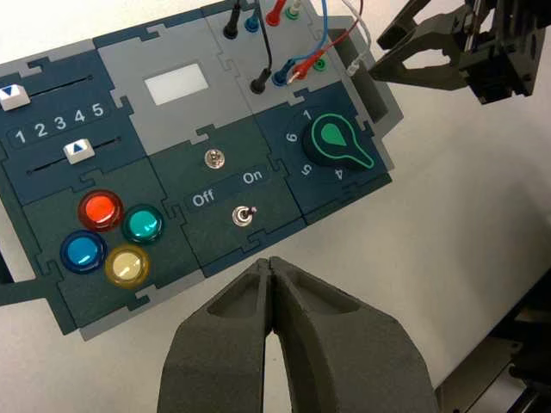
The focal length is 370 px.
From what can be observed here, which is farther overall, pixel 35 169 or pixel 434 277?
pixel 434 277

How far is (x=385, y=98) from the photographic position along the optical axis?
378 mm

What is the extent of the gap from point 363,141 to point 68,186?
260 millimetres

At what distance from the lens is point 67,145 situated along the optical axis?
0.856ft

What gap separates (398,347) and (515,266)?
0.527 meters

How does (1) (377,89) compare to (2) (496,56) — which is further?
(1) (377,89)

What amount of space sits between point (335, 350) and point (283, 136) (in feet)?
0.906

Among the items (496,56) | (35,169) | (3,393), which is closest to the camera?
(496,56)

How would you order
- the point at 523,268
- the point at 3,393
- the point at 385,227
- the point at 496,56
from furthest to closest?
the point at 523,268 → the point at 385,227 → the point at 3,393 → the point at 496,56

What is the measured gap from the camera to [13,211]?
0.836 feet

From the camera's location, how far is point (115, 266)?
26.4cm

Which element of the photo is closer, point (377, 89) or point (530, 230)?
point (377, 89)

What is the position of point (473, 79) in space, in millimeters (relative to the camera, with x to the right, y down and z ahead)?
(126, -81, 249)

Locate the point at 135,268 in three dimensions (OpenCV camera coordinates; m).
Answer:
(-0.104, 0.046, 0.269)

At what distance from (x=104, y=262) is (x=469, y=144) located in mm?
478

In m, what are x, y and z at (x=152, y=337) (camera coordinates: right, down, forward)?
(-0.119, 0.128, 0.352)

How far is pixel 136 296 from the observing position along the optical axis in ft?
0.899

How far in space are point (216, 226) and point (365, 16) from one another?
1.208ft

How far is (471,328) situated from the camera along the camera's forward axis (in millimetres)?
475

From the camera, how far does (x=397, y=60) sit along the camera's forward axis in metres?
0.301

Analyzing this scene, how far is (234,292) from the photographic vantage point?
4.04 inches

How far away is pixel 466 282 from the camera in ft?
1.587

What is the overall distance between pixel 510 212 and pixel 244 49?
42.0 centimetres
